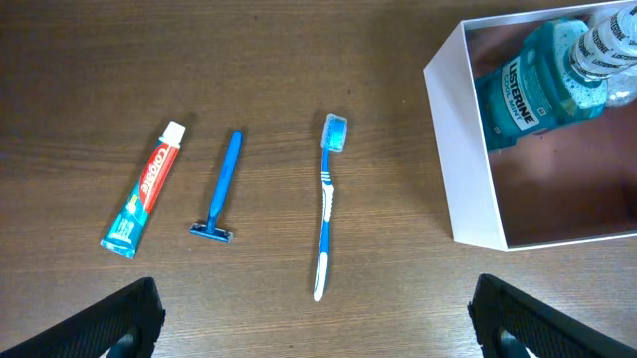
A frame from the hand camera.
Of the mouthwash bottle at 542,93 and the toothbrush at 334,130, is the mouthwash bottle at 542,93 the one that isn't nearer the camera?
no
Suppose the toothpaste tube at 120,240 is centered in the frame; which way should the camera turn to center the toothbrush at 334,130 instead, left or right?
right
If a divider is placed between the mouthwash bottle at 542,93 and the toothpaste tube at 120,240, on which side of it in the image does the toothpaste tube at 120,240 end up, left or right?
left
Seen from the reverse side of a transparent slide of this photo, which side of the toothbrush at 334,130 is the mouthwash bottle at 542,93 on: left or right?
left
